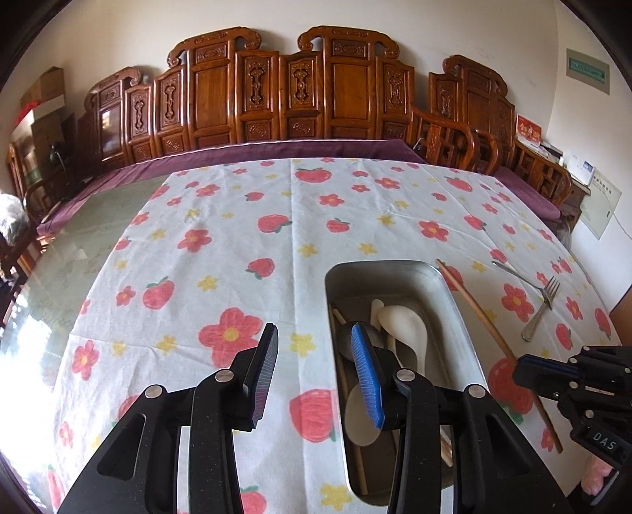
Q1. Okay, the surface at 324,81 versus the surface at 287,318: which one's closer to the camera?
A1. The surface at 287,318

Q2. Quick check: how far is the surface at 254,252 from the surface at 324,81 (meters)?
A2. 1.098 m

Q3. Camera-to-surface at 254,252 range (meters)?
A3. 0.324 m

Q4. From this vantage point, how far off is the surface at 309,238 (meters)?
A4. 0.345 m

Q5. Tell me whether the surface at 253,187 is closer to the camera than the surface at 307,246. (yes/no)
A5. No

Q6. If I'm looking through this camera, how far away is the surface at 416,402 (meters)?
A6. 0.063 m

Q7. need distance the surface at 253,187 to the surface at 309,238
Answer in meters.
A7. 0.203 m

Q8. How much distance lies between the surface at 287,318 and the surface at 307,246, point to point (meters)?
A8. 0.116 m

